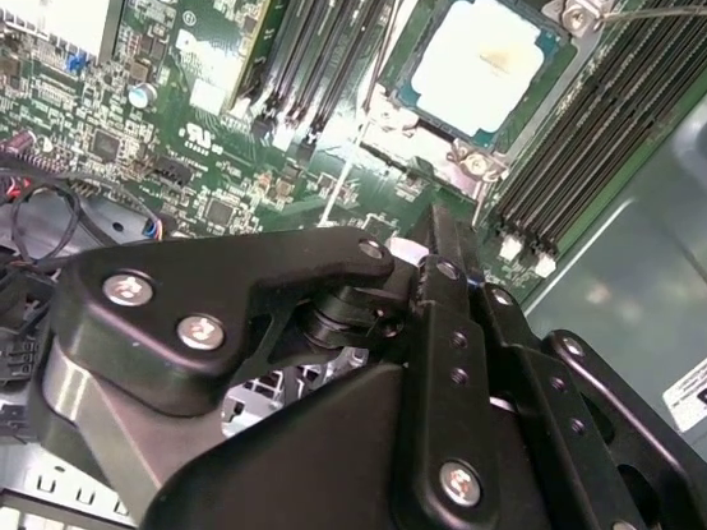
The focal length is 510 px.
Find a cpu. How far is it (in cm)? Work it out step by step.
Location: (484, 63)
Endpoints: (444, 120), (512, 12)
Apparent size = sqrt((512 - 444)**2 + (120 - 12)**2) = 128 px
Physical size ~ 4.9 cm
Depth = focal length * physical size / apparent size = 510 * 4.9 / 128 = 19.5 cm
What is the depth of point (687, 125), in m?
0.221
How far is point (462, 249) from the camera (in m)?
0.146
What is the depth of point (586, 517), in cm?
6.8
